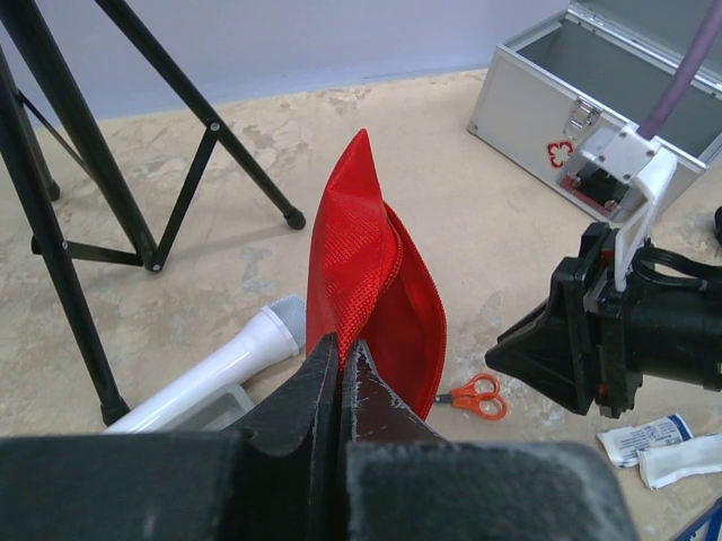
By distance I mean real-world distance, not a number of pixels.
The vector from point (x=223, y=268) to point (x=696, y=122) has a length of 57.1cm.
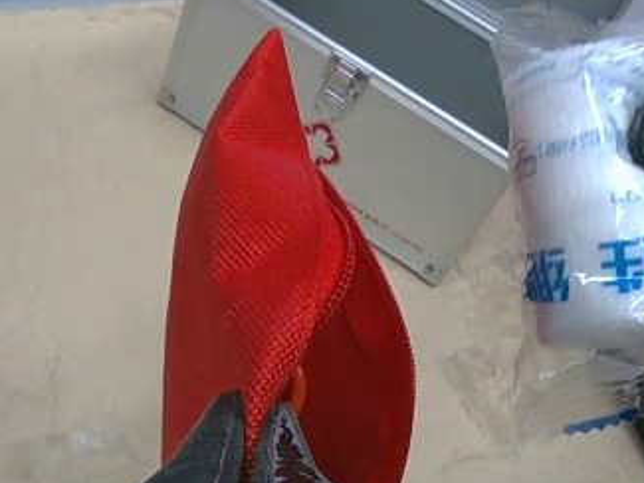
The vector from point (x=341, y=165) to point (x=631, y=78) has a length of 40.8cm.
